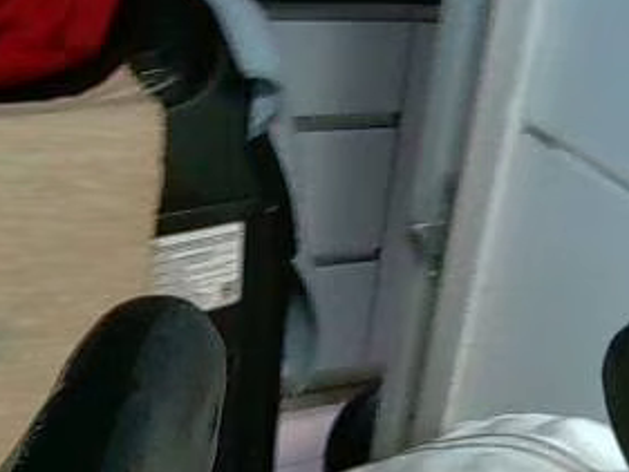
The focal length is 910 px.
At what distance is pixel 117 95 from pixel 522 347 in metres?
0.221

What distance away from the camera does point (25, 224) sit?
40.1 cm

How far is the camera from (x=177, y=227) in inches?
16.99

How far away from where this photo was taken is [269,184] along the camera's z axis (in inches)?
17.63

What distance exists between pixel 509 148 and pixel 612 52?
2.78 inches

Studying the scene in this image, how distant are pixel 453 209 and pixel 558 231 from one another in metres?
0.059

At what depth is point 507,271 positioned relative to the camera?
409 millimetres

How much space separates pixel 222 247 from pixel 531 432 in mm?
193

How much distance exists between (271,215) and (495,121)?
123mm

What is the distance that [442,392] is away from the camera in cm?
45.4

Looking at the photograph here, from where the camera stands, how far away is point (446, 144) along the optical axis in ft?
1.375

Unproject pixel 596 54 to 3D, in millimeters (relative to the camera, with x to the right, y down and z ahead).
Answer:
(108, -69, 347)

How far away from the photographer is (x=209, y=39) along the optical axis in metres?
0.440

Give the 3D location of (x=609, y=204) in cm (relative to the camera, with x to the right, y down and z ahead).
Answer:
(11.4, -1.2, 34.7)

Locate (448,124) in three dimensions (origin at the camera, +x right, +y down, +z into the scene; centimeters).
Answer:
(6.1, -5.1, 41.5)

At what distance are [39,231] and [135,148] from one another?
0.183ft

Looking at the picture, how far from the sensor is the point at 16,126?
393 mm

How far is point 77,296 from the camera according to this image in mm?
420
